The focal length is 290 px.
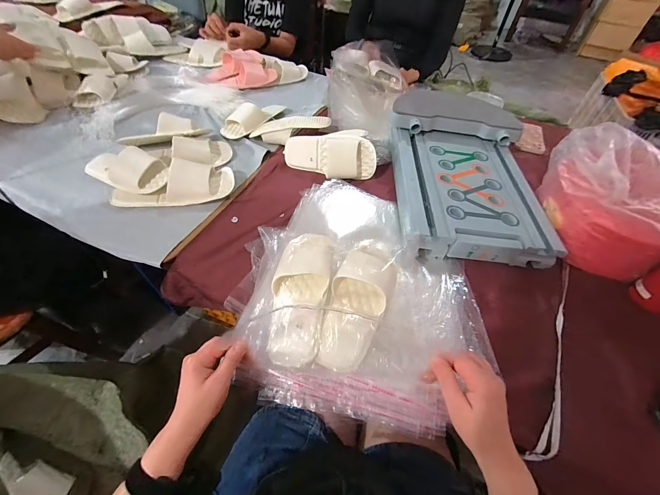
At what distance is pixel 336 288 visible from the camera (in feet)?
1.64

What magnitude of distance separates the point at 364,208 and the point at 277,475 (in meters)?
0.50

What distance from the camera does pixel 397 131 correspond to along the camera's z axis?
2.535 feet

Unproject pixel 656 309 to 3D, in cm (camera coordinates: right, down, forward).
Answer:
(61.9, 11.8, 54.9)

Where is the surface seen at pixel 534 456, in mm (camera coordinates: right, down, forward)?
(293, 298, 414)

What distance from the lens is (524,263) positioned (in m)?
0.59

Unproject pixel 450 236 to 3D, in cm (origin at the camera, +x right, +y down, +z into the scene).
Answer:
(22.7, -2.1, 54.5)

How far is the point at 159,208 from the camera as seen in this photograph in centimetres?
68.2

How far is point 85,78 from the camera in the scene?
955mm

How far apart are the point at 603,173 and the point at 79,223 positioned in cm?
107.9

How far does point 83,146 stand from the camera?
82.3cm

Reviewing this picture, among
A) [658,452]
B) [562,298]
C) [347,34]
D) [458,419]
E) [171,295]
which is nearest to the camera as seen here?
[458,419]

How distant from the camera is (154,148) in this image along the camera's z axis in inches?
31.09

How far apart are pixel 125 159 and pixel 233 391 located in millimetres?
645

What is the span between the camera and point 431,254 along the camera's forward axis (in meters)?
0.59

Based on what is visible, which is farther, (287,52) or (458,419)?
(287,52)

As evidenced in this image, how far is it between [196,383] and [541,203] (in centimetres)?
75.2

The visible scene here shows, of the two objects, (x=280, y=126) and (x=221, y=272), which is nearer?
(x=221, y=272)

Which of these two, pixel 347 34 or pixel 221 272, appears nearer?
pixel 221 272

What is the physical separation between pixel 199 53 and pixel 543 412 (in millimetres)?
1548

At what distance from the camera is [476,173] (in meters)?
0.68

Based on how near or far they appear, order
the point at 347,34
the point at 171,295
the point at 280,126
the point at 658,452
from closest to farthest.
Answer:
1. the point at 658,452
2. the point at 171,295
3. the point at 280,126
4. the point at 347,34

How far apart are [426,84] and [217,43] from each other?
877 mm
